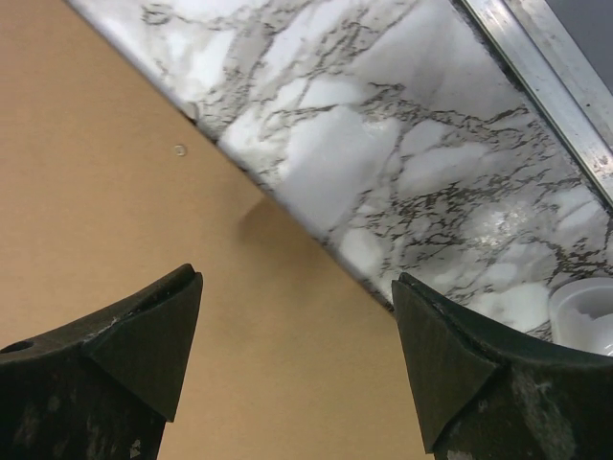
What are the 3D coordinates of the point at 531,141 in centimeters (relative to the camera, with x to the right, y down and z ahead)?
(8.0, -3.3, 13.4)

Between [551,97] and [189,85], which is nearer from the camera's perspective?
[551,97]

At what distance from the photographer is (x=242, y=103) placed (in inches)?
6.08

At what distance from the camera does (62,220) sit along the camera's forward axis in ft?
0.648

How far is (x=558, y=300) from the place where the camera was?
14.1 cm

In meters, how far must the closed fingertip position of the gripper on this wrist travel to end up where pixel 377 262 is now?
0.038

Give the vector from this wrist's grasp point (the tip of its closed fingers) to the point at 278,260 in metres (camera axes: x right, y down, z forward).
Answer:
(-0.009, -0.007, 0.024)

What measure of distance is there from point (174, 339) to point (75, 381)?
0.050 meters

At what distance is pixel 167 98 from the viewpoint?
16.2 cm

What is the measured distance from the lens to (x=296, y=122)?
0.152 metres

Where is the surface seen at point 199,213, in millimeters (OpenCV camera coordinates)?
(-51, -9, 176)

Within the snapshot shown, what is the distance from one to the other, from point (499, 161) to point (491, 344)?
8.5 centimetres

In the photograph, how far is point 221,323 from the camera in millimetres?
193

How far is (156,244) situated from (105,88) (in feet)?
0.247

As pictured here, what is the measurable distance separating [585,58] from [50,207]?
0.798 ft

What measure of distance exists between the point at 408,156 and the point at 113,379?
121 mm

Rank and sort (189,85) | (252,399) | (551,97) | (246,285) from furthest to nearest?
(252,399) > (246,285) > (189,85) > (551,97)

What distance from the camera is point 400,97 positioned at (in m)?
0.140

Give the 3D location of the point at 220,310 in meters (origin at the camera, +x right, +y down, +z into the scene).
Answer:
(-0.045, 0.039, 0.190)

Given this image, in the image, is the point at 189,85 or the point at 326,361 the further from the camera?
the point at 326,361

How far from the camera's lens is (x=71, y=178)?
0.616ft

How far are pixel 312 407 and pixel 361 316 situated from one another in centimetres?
6.3

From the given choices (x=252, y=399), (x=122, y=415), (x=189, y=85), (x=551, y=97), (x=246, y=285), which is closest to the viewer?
(x=122, y=415)

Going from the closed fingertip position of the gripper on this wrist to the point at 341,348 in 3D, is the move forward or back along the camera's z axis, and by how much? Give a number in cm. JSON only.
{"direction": "forward", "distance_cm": 3.1}

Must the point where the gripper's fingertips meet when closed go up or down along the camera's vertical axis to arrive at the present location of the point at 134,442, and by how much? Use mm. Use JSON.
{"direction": "down", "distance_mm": 34}

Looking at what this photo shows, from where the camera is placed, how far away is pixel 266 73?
148mm
